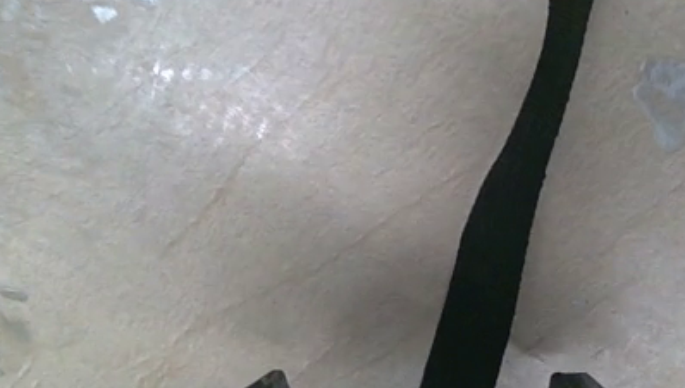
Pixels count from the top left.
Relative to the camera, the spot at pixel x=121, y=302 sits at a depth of 16.9 centimeters.
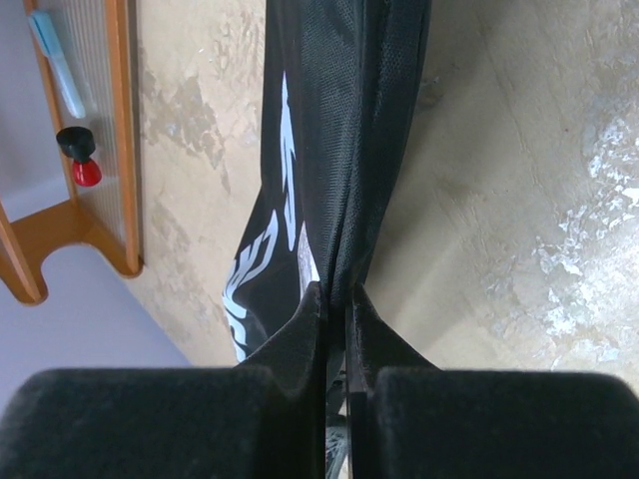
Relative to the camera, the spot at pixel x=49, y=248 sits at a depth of 72.0 centimeters.
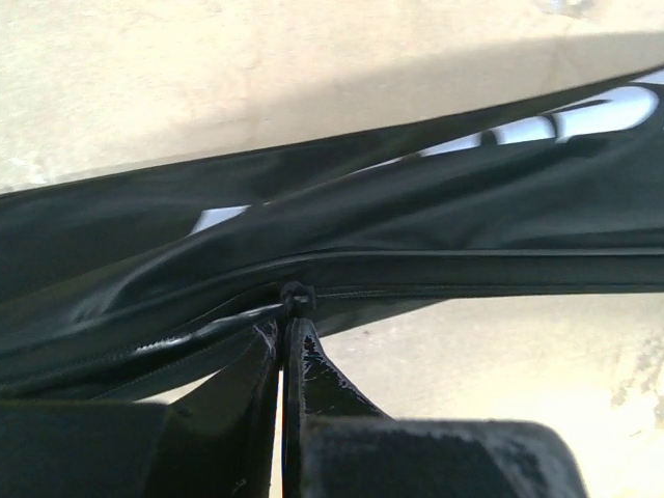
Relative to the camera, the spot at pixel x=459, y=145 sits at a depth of 22.7 centimeters.
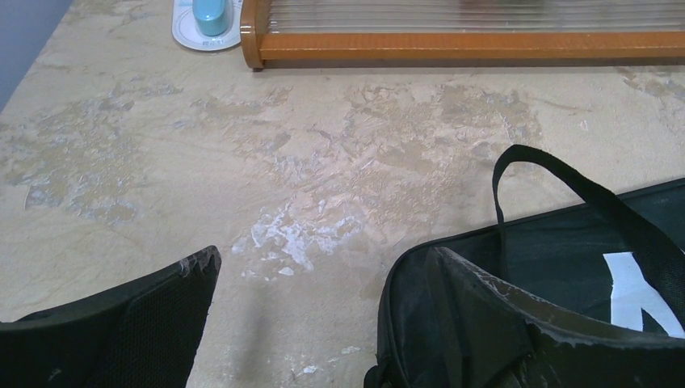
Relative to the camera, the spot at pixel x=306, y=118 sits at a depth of 25.2 centimeters.
